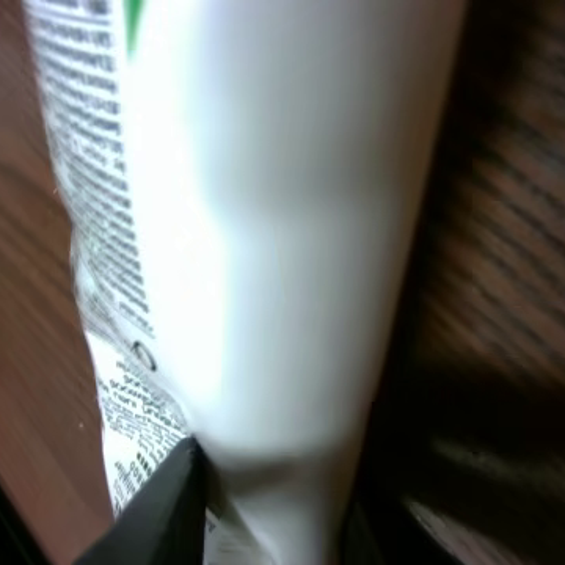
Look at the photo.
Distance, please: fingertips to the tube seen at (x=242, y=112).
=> around 2.5 inches
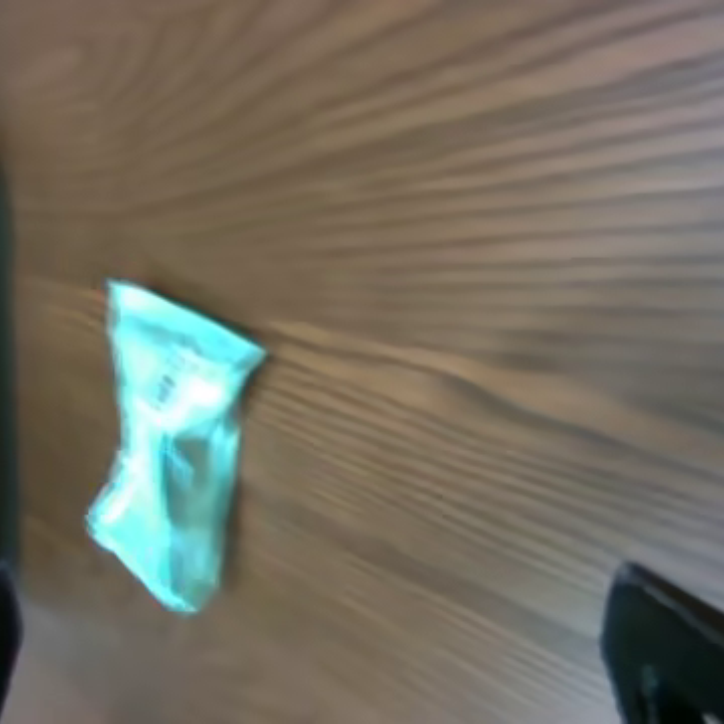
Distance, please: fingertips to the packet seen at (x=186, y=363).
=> around 6.6 inches
